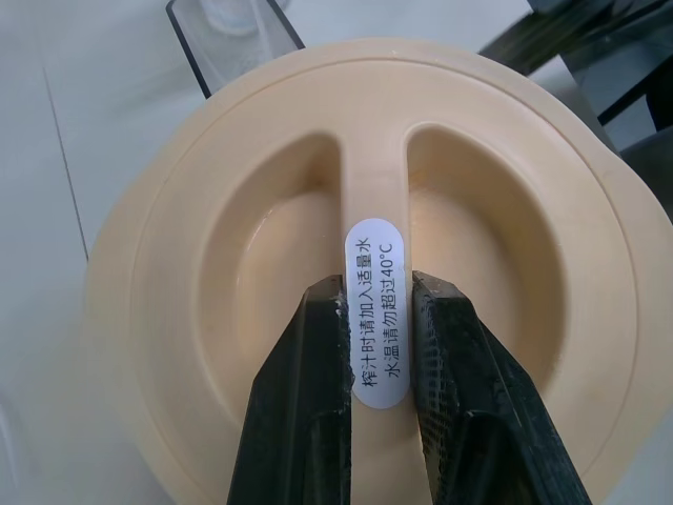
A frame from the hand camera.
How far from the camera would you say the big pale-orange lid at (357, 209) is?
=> 0.096m
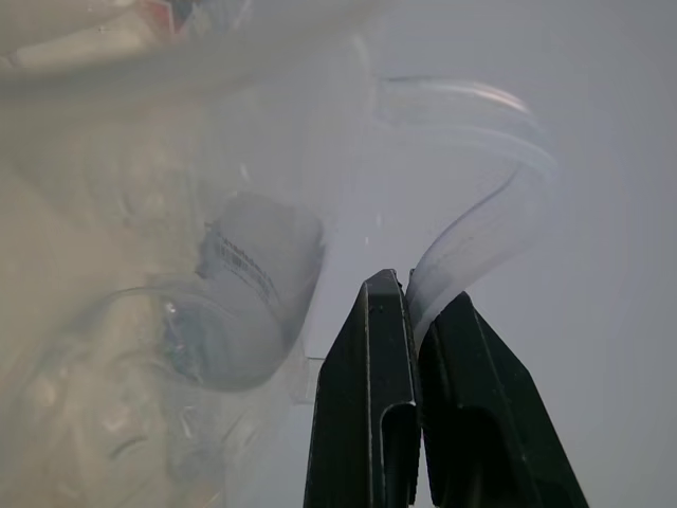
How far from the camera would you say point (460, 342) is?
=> 0.069m
